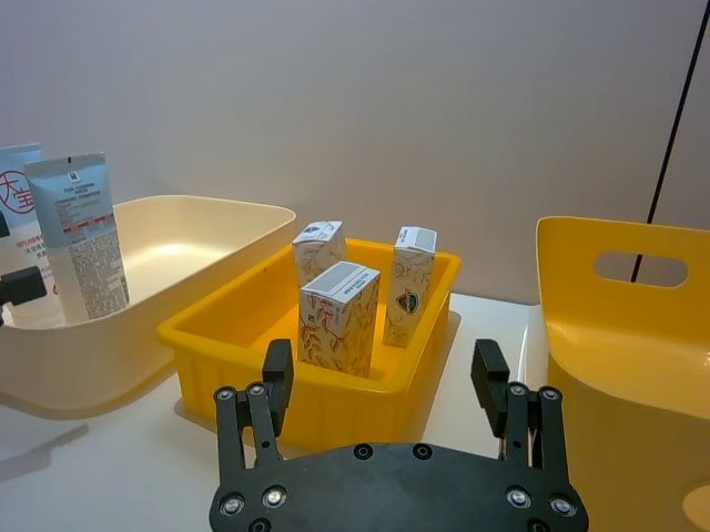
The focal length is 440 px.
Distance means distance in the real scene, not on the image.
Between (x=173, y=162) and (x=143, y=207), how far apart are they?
0.078 metres

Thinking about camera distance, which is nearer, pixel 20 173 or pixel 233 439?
pixel 233 439

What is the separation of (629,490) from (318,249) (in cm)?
27.0

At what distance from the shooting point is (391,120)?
492 millimetres

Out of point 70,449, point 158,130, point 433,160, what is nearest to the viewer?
point 70,449

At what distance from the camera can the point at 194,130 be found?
1.937 feet

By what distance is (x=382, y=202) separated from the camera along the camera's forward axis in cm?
53.1

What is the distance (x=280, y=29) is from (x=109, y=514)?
490 millimetres

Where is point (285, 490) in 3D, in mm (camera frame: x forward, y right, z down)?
(110, -18, 57)

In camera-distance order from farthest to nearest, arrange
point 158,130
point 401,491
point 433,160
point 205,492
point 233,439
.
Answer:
1. point 158,130
2. point 433,160
3. point 205,492
4. point 233,439
5. point 401,491

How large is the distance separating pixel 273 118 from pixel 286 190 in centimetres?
9.1

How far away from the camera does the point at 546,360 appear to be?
8.85 inches

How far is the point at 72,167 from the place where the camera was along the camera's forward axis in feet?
1.131

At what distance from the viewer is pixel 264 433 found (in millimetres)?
138

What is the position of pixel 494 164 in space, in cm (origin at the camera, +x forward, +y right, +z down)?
(46.9, 14.8, -11.0)

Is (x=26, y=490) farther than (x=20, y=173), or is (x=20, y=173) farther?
(x=20, y=173)

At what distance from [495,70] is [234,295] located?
1.104 ft

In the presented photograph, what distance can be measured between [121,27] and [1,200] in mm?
332

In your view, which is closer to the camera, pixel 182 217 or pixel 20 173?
pixel 20 173

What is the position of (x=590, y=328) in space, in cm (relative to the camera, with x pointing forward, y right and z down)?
(44.4, 23.9, 6.4)

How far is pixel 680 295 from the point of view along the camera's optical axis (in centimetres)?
40.7

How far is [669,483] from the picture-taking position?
0.587ft

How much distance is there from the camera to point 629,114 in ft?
1.345
